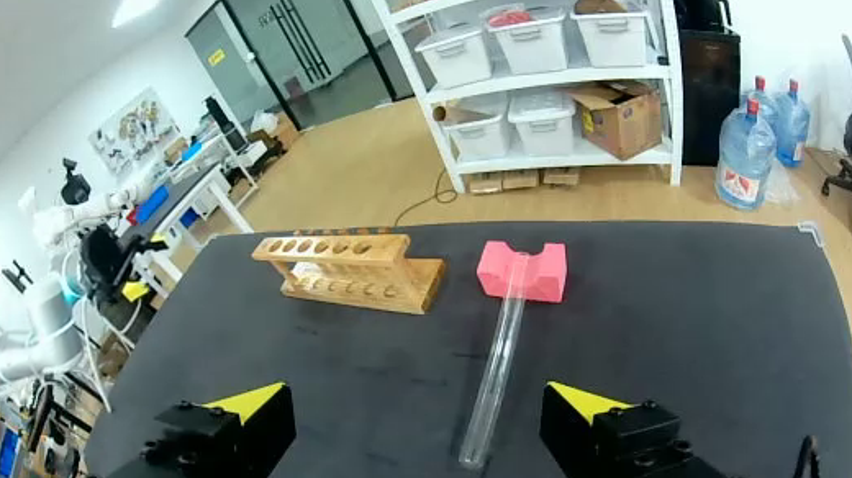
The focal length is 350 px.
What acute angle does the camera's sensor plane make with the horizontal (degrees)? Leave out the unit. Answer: 52
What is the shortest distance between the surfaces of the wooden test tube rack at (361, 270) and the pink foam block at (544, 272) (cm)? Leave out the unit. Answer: 5.3
